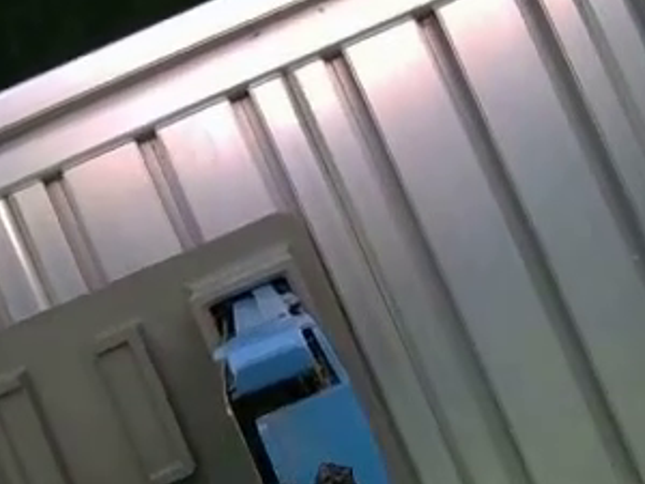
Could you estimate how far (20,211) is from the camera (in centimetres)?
32.1

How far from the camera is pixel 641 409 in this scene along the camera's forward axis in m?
0.348

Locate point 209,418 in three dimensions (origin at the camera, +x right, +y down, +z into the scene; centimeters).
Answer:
(-4.3, 6.5, 32.2)

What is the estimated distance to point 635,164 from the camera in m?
0.343

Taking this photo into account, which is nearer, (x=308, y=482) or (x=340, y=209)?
(x=308, y=482)

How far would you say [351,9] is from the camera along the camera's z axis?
0.331 meters

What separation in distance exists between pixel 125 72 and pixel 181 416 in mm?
133

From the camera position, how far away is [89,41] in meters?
1.110

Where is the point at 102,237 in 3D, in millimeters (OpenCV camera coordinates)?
(-85, -2, 324)

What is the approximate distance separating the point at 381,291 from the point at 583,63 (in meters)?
0.120

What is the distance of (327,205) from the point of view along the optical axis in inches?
13.09

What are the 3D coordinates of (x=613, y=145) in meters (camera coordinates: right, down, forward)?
(0.114, -0.039, 0.342)

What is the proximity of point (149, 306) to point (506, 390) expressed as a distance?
0.465ft

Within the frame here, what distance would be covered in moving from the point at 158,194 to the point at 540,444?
0.177 m

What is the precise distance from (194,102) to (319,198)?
0.202 feet

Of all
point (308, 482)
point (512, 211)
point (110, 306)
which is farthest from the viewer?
point (512, 211)

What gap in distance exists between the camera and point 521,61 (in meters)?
0.337

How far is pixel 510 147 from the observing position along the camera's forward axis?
338 mm

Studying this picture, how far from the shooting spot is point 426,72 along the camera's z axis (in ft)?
1.096

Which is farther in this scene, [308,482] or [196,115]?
[196,115]

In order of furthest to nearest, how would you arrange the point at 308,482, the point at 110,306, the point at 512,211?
the point at 512,211, the point at 110,306, the point at 308,482

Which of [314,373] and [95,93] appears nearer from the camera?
[314,373]

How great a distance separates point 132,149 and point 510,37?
0.508 feet
